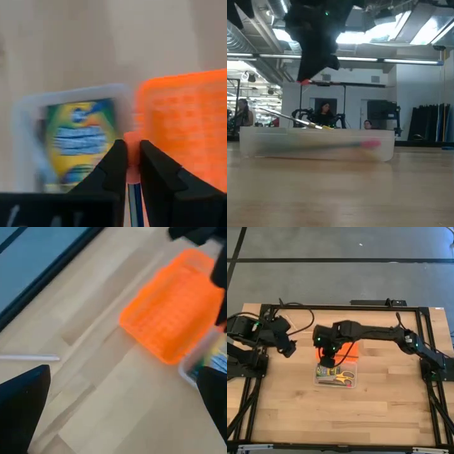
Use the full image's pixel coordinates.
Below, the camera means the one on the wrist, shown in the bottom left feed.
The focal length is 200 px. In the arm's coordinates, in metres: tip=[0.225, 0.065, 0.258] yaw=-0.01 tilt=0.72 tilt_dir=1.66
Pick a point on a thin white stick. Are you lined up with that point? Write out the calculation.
Thin white stick: at (27, 357)
Where the gripper would land, going straight down: (124, 408)
Error right in the image ≈ -0.193 m
Error up in the image ≈ 0.101 m
Image right, in the arm's axes = (cos(yaw), sin(yaw)) = (cos(-0.01), sin(-0.01)) = (1.000, -0.010)
Image up, in the arm's axes = (-sin(yaw), cos(yaw)) = (0.010, 1.000)
Move = error right × image right + error up × image up = -0.193 × (1.000, -0.010) + 0.101 × (0.010, 1.000) = (-0.192, 0.103) m
New position = tip + move = (0.225, 0.065) + (-0.192, 0.103) = (0.033, 0.168) m
Length of the move = √((-0.192)² + 0.103²) = 0.218 m
Lined up (within 0.02 m)? 0.218 ≥ 0.02, so no
